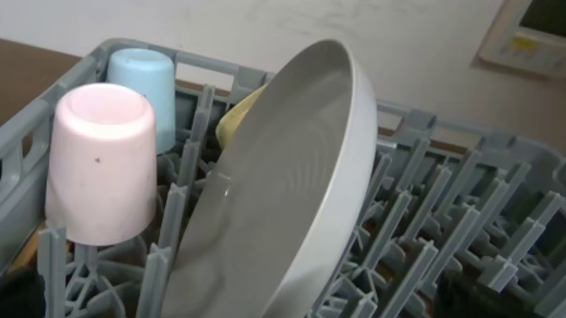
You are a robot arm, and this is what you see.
Comparing pixel (406, 133) with pixel (260, 162), the object at greater depth is pixel (406, 133).
In camera coordinates, pixel (246, 77) has a depth of 16.8 inches.
Pixel (470, 200) has a depth from the camera of 18.7 inches.
The camera is separated from pixel (448, 170) by 14.6 inches.
Pixel (551, 253) sits 17.5 inches from the camera.
The distance between the lens and pixel (153, 184) is 10.5 inches.
The Euclidean distance from pixel (246, 77) to pixel (153, 184) measures 7.7 inches.
